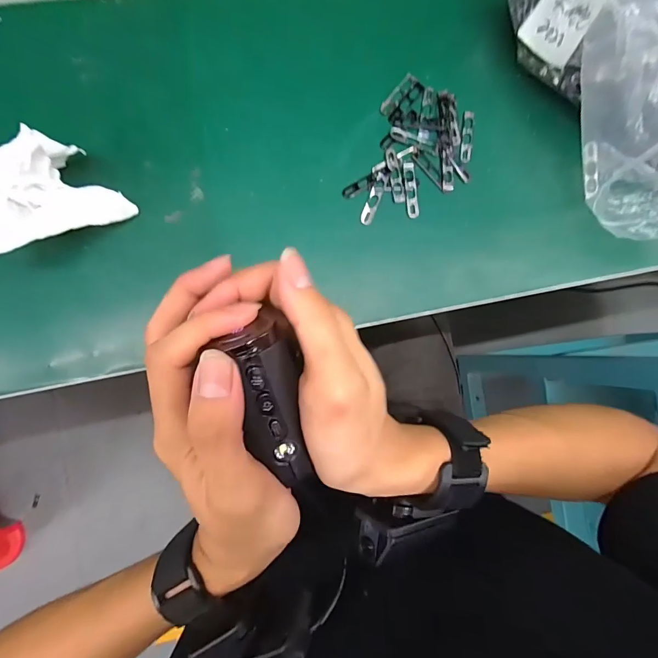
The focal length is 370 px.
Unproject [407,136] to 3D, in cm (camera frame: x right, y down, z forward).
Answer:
(6.6, -16.2, 31.1)

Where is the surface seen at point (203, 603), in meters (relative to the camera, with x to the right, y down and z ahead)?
(-0.061, 0.133, 0.179)

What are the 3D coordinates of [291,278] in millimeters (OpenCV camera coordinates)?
(-16, -22, 161)

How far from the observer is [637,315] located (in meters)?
1.30

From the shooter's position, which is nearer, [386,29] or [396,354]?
[386,29]

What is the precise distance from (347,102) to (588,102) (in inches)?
7.50

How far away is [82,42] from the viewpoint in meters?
0.30

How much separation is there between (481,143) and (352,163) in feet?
0.38

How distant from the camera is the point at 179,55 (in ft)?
0.98

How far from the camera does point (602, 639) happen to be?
197 millimetres

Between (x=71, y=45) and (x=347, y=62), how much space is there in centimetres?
22.5

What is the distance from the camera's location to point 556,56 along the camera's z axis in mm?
291

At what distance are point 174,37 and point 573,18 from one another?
1.004 ft

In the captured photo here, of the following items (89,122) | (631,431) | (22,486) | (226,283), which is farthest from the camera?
(22,486)

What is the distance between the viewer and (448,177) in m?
0.31

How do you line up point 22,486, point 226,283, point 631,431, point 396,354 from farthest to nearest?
point 22,486 → point 396,354 → point 631,431 → point 226,283

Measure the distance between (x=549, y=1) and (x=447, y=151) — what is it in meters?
0.12

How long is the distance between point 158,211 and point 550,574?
1.200 ft

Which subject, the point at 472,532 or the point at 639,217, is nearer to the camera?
the point at 472,532

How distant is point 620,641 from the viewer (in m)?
0.19

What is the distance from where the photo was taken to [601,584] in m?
0.20

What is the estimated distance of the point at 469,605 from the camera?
0.803 ft

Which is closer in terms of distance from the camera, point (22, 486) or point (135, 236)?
point (135, 236)
